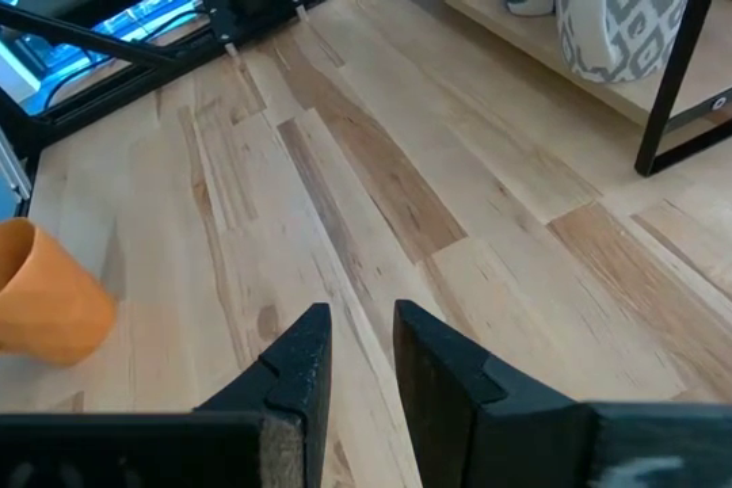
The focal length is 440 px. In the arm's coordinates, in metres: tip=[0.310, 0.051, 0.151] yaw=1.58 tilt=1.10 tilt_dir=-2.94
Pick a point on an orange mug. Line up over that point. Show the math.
Orange mug: at (15, 296)
Going straight down, the gripper lands at: (451, 471)
Error right in the picture ≈ -0.250 m
Error up in the picture ≈ 0.103 m
Picture right, in the arm's axes = (cos(yaw), sin(yaw)) = (cos(1.58), sin(1.58)) = (-0.009, 1.000)
Picture up, in the arm's axes = (-sin(yaw), cos(yaw)) = (-1.000, -0.009)
Move = error right * picture right + error up * picture up = -0.250 * (-0.009, 1.000) + 0.103 * (-1.000, -0.009) = (-0.101, -0.251) m
Target = tip + move = (0.310, 0.051) + (-0.101, -0.251) = (0.209, -0.200) m
Distance to move = sqrt((-0.101)^2 + (-0.251)^2) = 0.271 m
Lined up before moving (within 0.02 m)? 0.271 >= 0.02, so no
